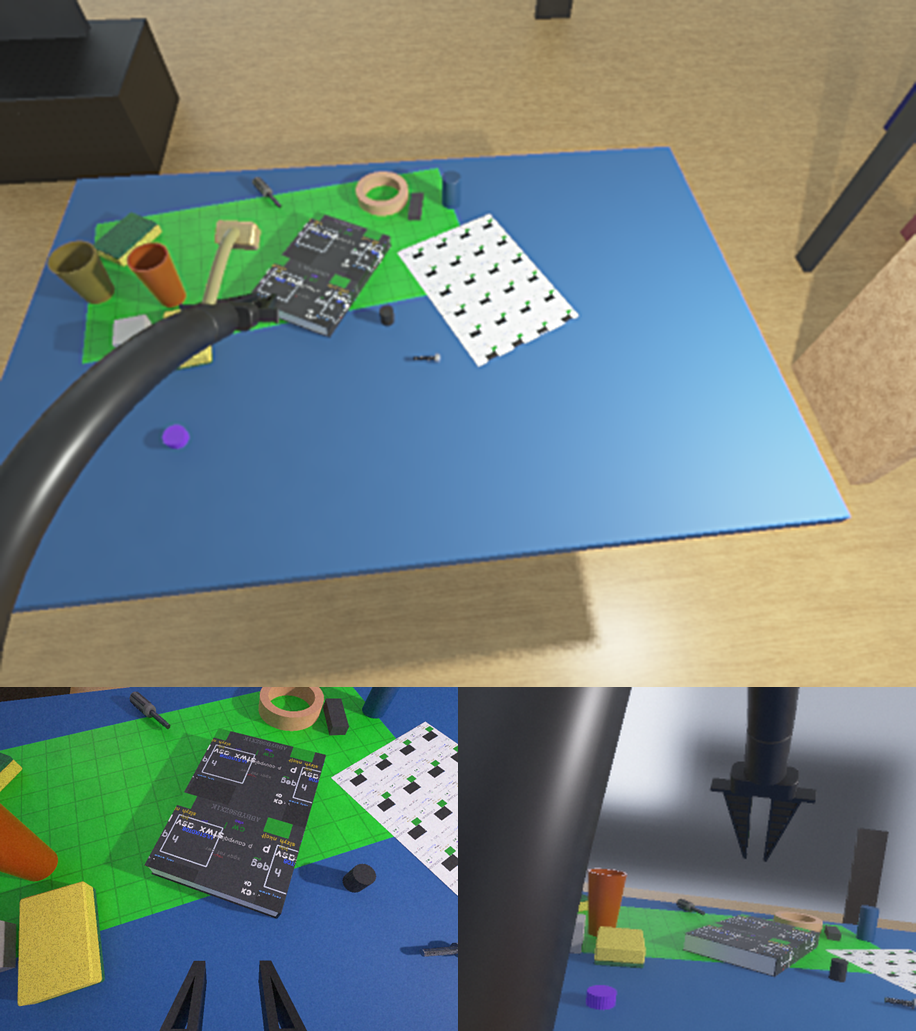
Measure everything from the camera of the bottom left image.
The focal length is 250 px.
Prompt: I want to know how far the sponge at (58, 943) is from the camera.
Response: 258 millimeters

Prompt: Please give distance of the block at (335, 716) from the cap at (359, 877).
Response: 281 millimeters

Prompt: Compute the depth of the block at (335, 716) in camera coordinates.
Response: 408 millimeters

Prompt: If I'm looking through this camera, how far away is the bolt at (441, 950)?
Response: 267 millimeters

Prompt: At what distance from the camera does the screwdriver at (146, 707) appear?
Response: 416 millimeters

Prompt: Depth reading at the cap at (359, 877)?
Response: 281 millimeters

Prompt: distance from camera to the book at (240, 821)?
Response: 314 millimeters

